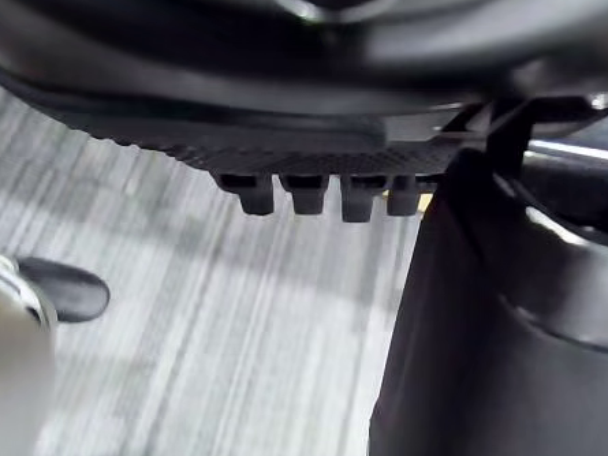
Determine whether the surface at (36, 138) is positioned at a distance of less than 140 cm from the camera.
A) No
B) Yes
B)
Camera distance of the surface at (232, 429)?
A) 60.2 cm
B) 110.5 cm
A)
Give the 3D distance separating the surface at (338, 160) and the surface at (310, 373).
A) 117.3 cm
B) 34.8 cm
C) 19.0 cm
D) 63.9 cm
D)
